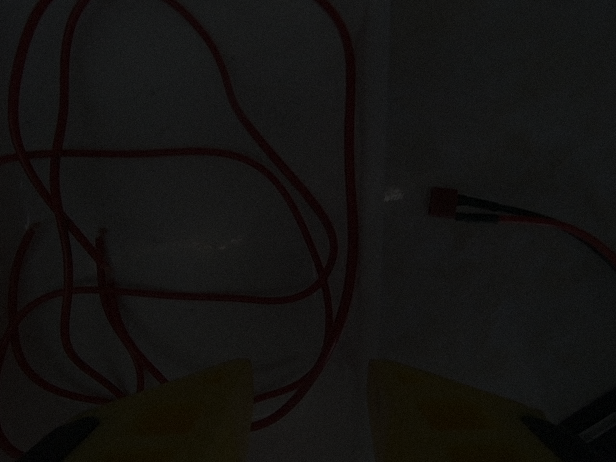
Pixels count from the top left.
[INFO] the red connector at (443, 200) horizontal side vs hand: right
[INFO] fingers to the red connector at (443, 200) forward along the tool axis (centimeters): 8.8
